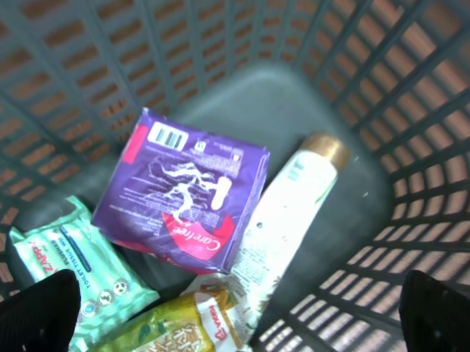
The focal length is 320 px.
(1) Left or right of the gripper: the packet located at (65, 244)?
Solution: left
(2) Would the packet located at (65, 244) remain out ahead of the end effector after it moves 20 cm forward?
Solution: Nope
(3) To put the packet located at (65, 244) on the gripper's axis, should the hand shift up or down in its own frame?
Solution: Down
